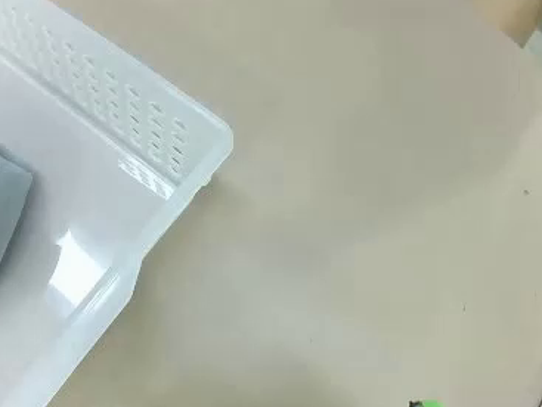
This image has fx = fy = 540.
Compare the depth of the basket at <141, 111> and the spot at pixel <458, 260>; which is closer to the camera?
the basket at <141, 111>

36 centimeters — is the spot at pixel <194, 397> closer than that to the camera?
yes

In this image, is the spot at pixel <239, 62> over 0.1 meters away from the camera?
yes

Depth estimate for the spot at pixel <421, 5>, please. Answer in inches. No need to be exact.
12 inches

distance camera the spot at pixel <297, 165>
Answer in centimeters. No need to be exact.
26 centimeters

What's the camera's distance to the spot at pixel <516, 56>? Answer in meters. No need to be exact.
0.29 meters

